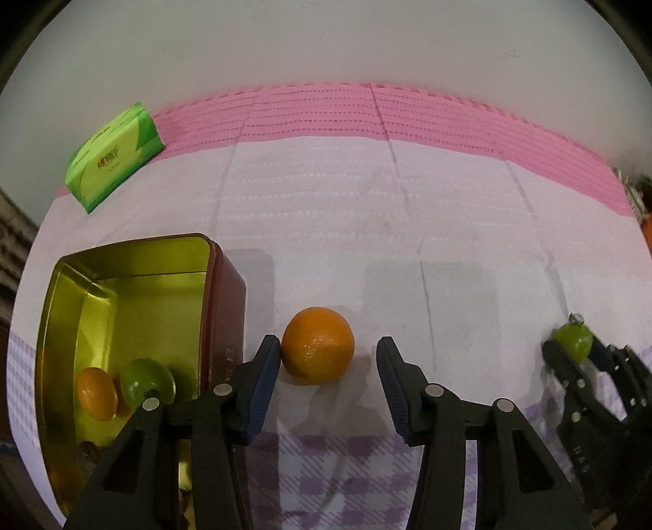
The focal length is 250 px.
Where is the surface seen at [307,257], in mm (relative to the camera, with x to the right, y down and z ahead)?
(-13, -12, 163)

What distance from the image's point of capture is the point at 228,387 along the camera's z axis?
75mm

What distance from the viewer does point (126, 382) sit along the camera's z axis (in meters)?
0.10

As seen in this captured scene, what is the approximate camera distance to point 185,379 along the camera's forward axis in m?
0.13

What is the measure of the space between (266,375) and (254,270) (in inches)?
3.40

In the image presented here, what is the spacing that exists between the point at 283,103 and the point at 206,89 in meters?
0.14

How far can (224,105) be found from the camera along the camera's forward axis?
26.8 centimetres

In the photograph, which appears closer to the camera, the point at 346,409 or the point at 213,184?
the point at 346,409

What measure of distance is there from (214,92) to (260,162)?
0.712 ft

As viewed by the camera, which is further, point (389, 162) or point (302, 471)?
point (389, 162)

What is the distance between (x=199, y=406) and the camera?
6.4cm

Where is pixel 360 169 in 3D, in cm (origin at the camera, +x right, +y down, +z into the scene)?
(2.8, -9.0, 19.8)

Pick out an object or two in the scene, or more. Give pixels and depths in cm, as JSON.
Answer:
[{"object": "tin", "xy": [216, 294], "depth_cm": 10.6}, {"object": "orange", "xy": [318, 347], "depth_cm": 11.0}]

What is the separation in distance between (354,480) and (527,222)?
24.8 centimetres

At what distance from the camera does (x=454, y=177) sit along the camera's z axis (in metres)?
0.20

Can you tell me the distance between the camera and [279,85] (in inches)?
10.96

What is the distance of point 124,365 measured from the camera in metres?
0.13

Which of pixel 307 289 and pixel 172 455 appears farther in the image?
pixel 307 289
